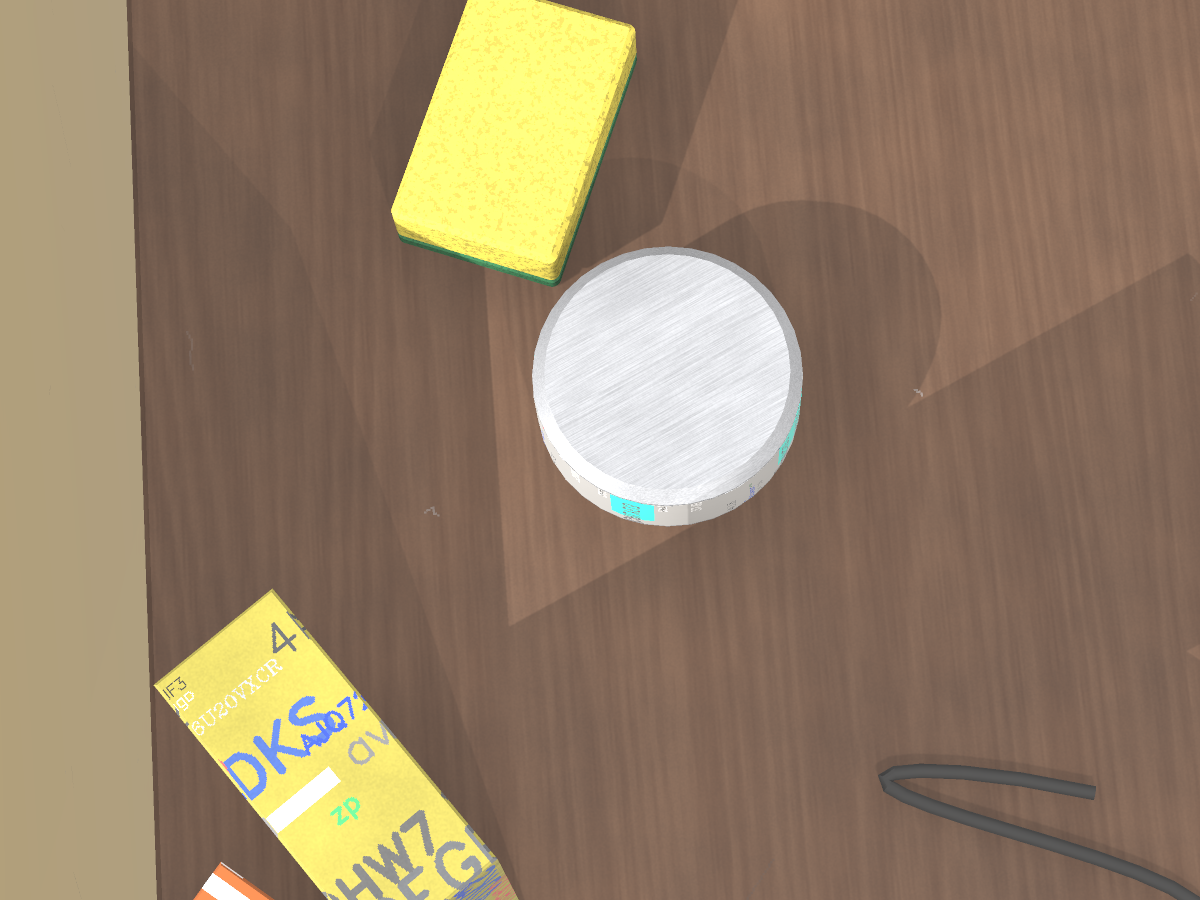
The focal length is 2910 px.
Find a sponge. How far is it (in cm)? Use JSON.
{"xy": [515, 136], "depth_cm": 94.3}
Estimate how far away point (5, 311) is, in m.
1.250
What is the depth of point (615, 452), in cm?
90.5
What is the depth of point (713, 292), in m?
0.917
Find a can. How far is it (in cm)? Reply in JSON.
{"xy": [667, 385], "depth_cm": 91.0}
